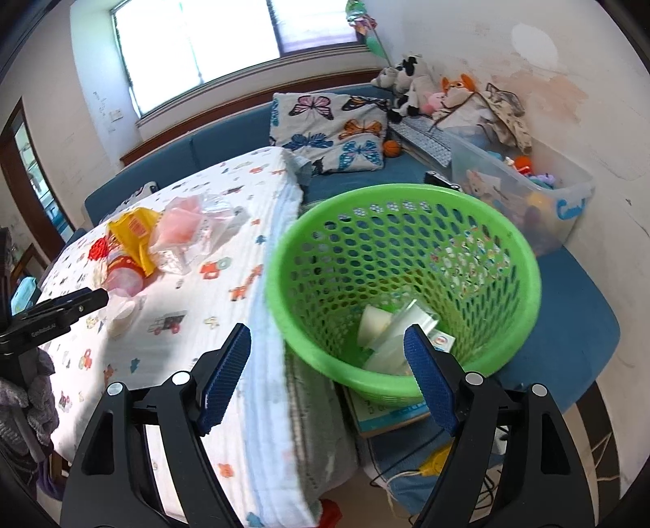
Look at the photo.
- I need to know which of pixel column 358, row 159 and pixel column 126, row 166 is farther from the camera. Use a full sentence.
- In this photo, of pixel column 358, row 159 and pixel column 126, row 166, the more distant one is pixel column 126, row 166.
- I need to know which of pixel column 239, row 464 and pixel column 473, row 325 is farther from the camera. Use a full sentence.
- In this photo, of pixel column 239, row 464 and pixel column 473, row 325, the more distant one is pixel column 473, row 325.
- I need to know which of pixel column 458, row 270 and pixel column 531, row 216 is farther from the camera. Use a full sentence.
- In this photo, of pixel column 458, row 270 and pixel column 531, row 216, the more distant one is pixel column 531, row 216.
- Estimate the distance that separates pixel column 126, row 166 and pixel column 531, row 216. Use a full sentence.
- Between pixel column 126, row 166 and pixel column 531, row 216, the distance is 2.075 metres.
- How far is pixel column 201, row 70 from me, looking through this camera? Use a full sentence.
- The range from the camera to pixel column 201, row 70 is 1.406 metres.
